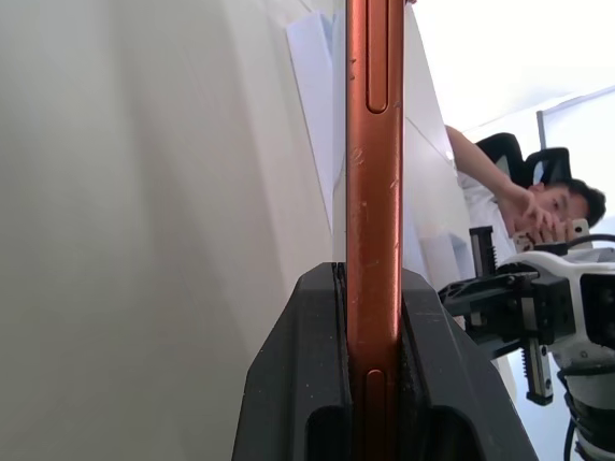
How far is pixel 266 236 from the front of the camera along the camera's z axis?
0.532ft

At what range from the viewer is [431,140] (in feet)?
1.996

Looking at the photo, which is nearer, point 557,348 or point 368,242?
point 368,242

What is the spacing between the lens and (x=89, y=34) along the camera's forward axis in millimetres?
118

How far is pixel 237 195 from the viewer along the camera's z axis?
15.4 centimetres

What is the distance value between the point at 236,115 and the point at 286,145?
0.035 metres

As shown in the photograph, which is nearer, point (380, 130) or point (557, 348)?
point (380, 130)

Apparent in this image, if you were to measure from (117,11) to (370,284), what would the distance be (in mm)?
119

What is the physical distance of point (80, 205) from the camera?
3.93 inches

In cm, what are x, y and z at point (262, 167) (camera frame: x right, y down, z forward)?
(-1.8, -2.6, 17.4)

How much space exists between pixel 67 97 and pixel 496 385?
113 mm

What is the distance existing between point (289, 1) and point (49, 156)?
204mm

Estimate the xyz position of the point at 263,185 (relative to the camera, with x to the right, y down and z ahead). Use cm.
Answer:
(-1.7, -1.8, 17.1)

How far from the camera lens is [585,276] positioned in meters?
0.230

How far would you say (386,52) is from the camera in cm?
6.9

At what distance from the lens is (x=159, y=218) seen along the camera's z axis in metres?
0.119

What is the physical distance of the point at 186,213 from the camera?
129 mm

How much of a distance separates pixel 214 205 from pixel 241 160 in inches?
1.13

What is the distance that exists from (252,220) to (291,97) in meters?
0.091

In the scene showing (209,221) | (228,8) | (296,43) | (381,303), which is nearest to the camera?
(381,303)

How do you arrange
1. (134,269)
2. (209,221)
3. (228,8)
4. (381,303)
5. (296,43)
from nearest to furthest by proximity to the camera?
(381,303)
(134,269)
(209,221)
(228,8)
(296,43)

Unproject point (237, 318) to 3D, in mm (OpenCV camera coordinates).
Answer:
(-22, 28, 135)

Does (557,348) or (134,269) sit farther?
(557,348)
